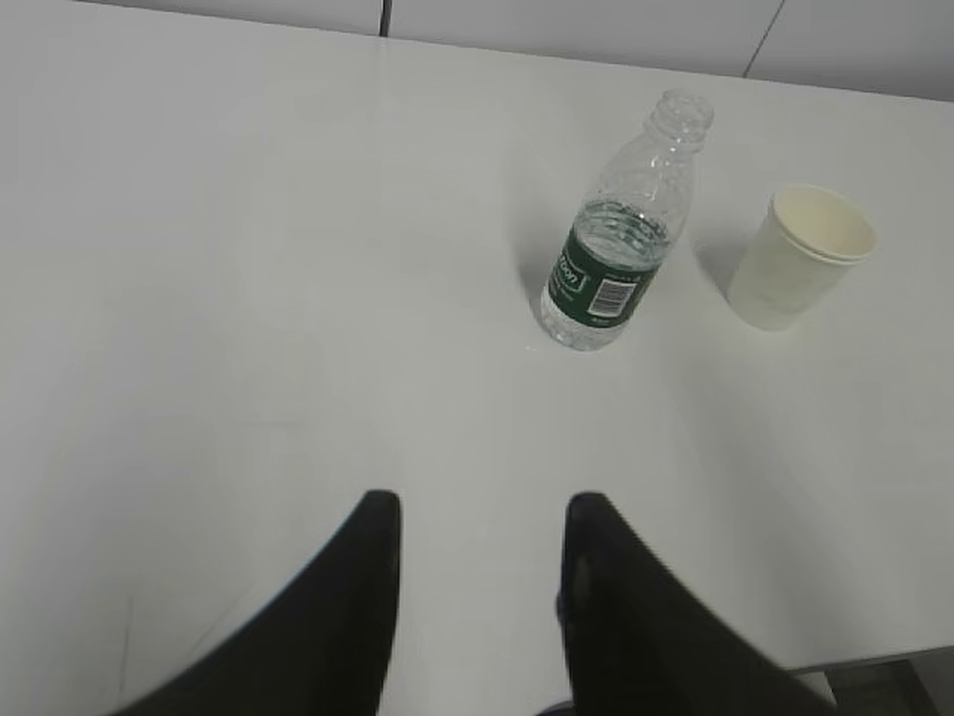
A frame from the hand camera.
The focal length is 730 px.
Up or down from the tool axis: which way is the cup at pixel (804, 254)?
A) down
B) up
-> A)
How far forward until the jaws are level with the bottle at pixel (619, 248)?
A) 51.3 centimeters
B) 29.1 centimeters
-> B)
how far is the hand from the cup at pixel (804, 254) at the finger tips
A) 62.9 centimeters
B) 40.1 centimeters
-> B)
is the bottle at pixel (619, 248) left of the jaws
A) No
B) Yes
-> A)
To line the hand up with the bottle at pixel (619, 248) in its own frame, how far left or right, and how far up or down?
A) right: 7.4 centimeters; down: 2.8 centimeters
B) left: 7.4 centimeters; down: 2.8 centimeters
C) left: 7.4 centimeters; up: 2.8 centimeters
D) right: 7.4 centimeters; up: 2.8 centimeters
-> A)
